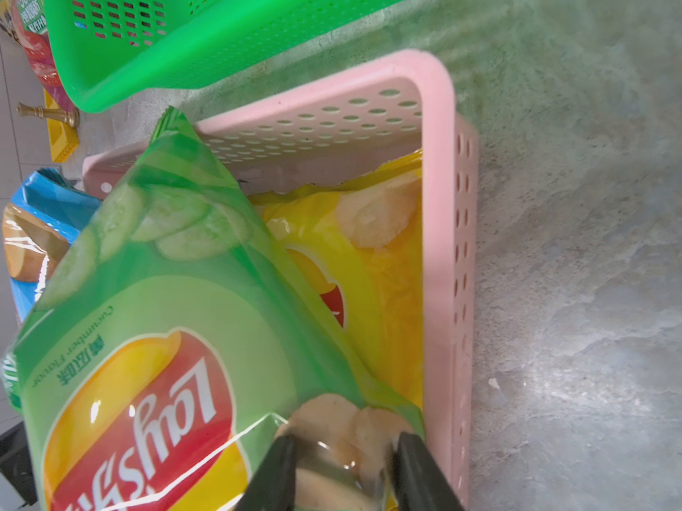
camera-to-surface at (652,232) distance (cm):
13.9
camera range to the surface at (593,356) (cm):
15.7
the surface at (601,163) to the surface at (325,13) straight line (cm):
15.2
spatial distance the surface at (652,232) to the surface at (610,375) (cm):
6.3
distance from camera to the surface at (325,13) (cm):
18.1
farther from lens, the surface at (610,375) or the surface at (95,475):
surface at (610,375)
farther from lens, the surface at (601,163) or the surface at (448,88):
surface at (601,163)
